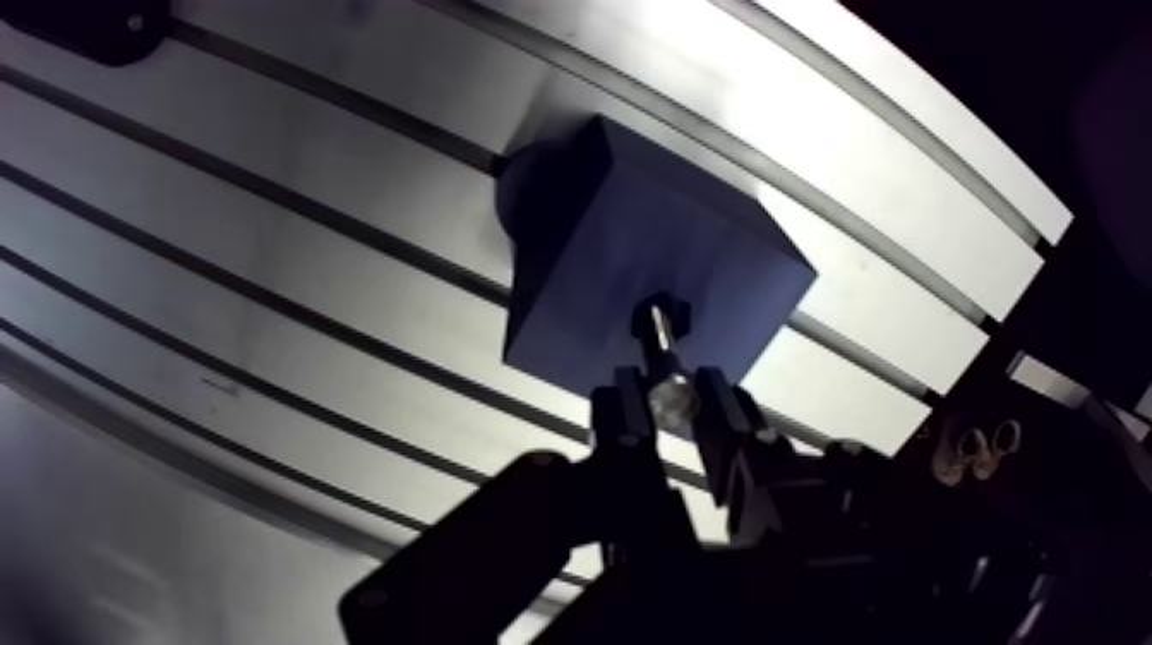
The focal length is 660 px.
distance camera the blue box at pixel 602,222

about 0.185 m

